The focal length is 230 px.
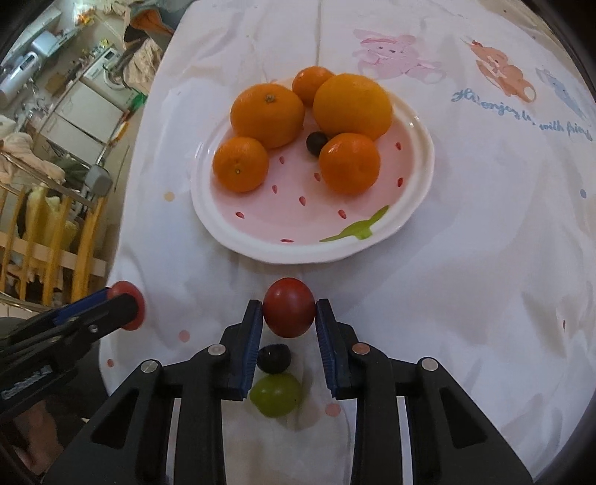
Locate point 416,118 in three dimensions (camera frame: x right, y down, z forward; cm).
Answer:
(10.1, -10.4, 14.1)

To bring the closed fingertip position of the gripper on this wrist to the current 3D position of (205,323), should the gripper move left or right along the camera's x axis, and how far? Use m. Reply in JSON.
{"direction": "left", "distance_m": 0.066}

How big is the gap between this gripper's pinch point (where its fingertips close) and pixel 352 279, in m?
0.04

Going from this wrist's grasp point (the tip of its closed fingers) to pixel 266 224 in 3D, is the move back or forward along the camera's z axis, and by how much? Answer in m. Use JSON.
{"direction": "forward", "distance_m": 0.042}

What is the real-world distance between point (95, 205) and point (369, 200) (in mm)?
1494

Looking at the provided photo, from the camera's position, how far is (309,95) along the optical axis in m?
0.17

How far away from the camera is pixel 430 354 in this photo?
0.11 m

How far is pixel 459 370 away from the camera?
100 mm

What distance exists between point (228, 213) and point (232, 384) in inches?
5.28

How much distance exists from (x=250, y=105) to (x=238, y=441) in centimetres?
25.8

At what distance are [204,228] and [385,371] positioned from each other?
16.7 cm

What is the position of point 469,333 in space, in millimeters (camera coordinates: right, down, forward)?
(115, 54, 105)

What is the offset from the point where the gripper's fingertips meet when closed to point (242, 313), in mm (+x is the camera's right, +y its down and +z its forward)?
(-34, 10, 29)

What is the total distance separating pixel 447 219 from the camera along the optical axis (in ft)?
0.42

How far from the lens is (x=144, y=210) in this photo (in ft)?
0.64

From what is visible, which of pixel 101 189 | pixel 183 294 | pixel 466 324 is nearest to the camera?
pixel 466 324

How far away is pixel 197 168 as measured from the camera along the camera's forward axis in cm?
18.5

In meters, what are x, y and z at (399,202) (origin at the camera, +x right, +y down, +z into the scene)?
(0.071, -0.030, 0.134)

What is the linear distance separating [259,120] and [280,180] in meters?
0.05

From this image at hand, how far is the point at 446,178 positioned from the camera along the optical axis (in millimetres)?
135

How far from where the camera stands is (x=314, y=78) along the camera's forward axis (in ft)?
0.52

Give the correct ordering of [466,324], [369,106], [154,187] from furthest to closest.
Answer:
[154,187] > [369,106] > [466,324]

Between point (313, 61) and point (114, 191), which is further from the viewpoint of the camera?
point (114, 191)

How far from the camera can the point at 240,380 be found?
0.221 ft

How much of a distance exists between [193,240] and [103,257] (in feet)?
4.63

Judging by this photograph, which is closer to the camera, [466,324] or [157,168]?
[466,324]

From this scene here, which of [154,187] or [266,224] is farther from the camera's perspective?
[154,187]
